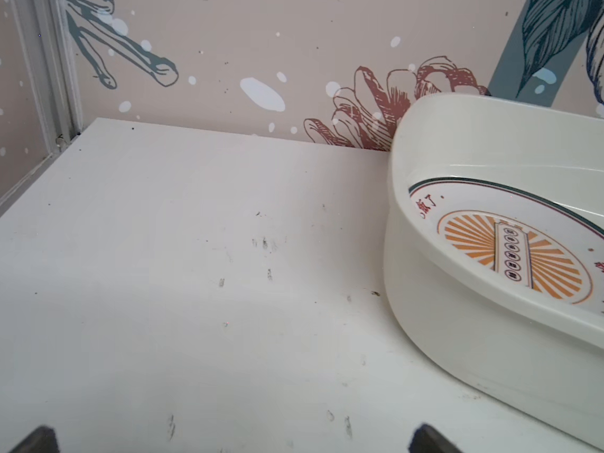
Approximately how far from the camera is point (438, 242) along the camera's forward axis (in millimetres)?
198

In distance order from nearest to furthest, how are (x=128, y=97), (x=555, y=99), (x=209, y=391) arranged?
(x=209, y=391)
(x=128, y=97)
(x=555, y=99)

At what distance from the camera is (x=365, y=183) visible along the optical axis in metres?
0.435

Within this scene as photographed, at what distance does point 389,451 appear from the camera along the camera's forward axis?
20.1 centimetres

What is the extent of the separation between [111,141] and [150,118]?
8.3cm

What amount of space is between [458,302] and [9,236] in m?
0.324

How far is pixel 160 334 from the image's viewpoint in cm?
21.9

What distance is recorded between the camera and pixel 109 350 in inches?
7.96

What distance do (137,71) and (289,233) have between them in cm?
30.0

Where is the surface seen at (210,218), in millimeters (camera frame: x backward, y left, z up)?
(-326, 87, 7)

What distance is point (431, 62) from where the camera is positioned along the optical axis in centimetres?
48.3

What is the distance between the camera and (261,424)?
192 mm

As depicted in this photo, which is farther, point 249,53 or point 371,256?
point 249,53

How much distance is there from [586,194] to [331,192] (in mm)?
265

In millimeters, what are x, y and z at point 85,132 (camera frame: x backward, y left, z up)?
(-408, 271, 110)

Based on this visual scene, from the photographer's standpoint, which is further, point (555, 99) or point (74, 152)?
point (555, 99)

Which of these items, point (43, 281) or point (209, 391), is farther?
point (43, 281)

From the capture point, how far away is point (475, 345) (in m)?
0.213

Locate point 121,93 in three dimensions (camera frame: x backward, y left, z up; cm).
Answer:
(-44.7, 24.2, 16.8)

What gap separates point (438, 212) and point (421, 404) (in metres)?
0.183

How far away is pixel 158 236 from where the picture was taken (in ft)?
0.959

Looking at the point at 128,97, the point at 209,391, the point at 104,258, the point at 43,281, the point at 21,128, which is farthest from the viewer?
the point at 128,97

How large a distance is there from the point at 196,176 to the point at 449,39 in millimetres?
336
